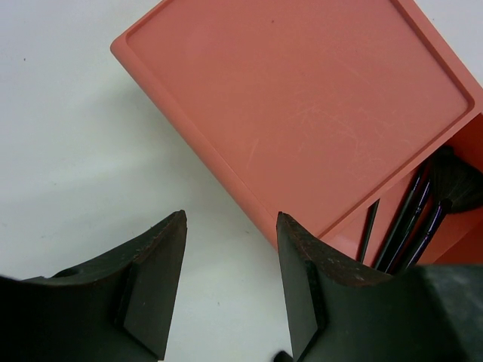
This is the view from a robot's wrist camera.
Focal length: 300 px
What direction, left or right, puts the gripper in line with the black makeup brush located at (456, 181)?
Right
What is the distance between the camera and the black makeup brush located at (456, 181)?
269 mm
